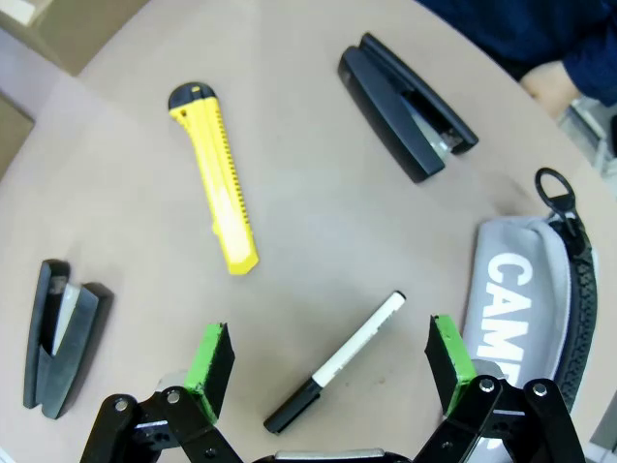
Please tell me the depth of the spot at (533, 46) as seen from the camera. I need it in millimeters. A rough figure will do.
~328 millimeters
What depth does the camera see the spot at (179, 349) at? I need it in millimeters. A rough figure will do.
~228 millimeters
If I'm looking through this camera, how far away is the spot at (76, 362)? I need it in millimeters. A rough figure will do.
~194 millimeters
